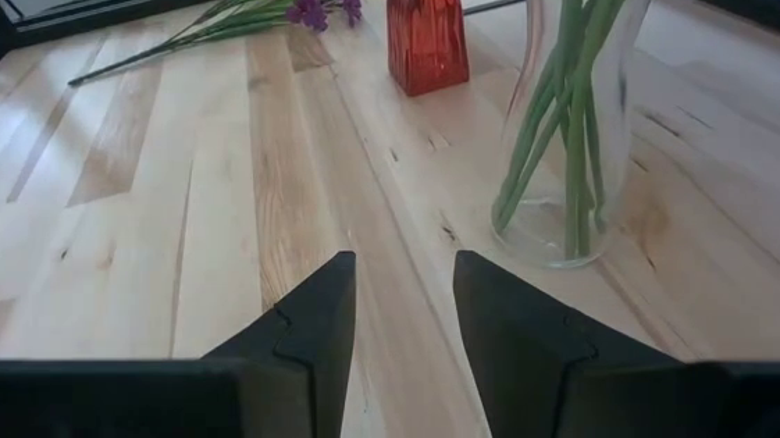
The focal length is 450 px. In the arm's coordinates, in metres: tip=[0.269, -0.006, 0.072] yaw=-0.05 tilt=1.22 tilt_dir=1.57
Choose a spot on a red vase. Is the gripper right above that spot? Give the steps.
Red vase: at (424, 13)
Where the gripper would land: (423, 424)
Offset right in the image ≈ 0.028 m
Offset up in the image ≈ 0.253 m
Image right, in the arm's axes = (cos(yaw), sin(yaw)) = (cos(-0.05), sin(-0.05)) = (0.999, -0.050)
Image up, in the arm's axes = (-sin(yaw), cos(yaw)) = (0.050, 0.999)
Move = offset right * image right + offset up * image up = 0.028 * (0.999, -0.050) + 0.253 * (0.050, 0.999) = (0.041, 0.251) m
New position = tip + move = (0.269, -0.006) + (0.041, 0.251) = (0.310, 0.245) m
Distance to move = sqrt(0.041^2 + 0.251^2) = 0.254 m
Lined up (within 0.02 m)? 0.254 >= 0.02, so no
